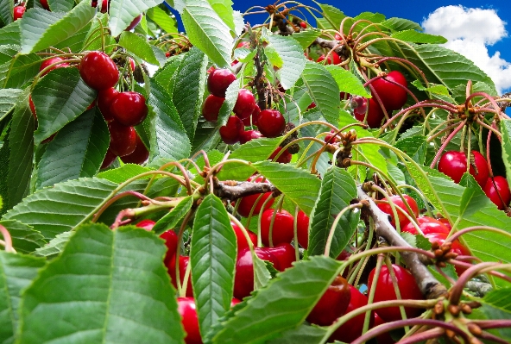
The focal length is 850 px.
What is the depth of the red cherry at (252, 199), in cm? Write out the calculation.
Edges: (266, 180), (242, 216)
Physical span ≈ 2.7 cm
Span in pixels = √((266 - 242)² + (216 - 180)²) = 43 px
Distance from the camera = focal length × physical span / span in pixels = 850 × 2.7 / 43 = 53.4 cm
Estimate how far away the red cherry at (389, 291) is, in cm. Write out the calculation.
Edges: (394, 264), (394, 320)
Physical span ≈ 2.8 cm
Span in pixels = 320 - 264 = 56 px
Distance from the camera = focal length × physical span / span in pixels = 850 × 2.8 / 56 = 42.5 cm
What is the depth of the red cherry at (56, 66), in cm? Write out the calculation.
Edges: (42, 75), (69, 64)
Physical span ≈ 2.0 cm
Span in pixels = √((69 - 42)² + (75 - 64)²) = 29 px
Distance from the camera = focal length × physical span / span in pixels = 850 × 2.0 / 29 = 58.6 cm
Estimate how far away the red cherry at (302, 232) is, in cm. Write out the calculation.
Edges: (303, 211), (301, 247)
Physical span ≈ 2.0 cm
Span in pixels = √((303 - 301)² + (247 - 211)²) = 36 px
Distance from the camera = focal length × physical span / span in pixels = 850 × 2.0 / 36 = 47.2 cm
